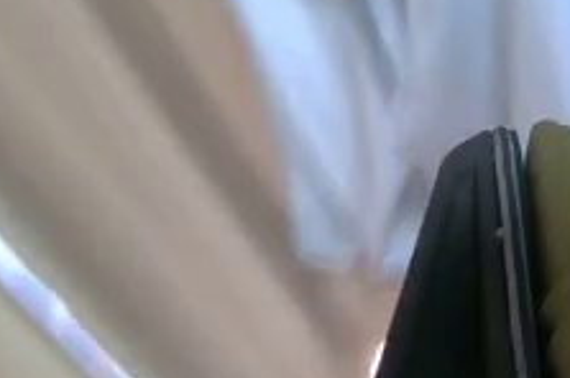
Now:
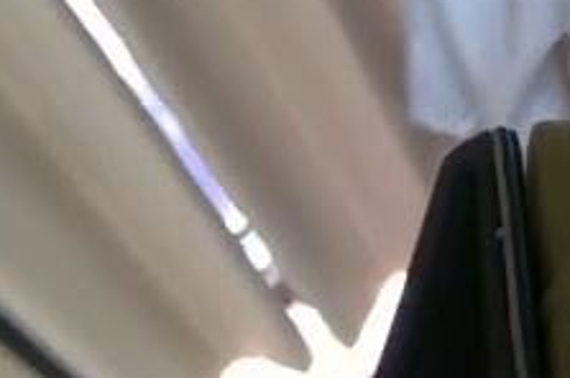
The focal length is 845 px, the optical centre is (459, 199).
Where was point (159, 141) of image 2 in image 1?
[45, 330]
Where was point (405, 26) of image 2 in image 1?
[272, 182]
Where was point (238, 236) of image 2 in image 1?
out of view
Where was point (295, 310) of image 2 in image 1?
out of view
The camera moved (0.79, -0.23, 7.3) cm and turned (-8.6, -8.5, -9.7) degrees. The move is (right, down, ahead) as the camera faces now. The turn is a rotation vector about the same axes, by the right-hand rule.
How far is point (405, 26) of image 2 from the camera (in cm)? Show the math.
Same point in image 1: (272, 182)
Lens distortion: small
Corrected for the turn = (272, 182) rotated by (8.6, 8.5, 9.7) degrees = (414, 35)
Parallax in x = 414 − 405 = 9 px, too small to triangulate
Estimated depth ≈ 97.6 cm
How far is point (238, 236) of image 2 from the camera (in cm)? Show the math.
Same point in image 1: out of view, so can't triangulate
Estimated depth ≈ 108.4 cm
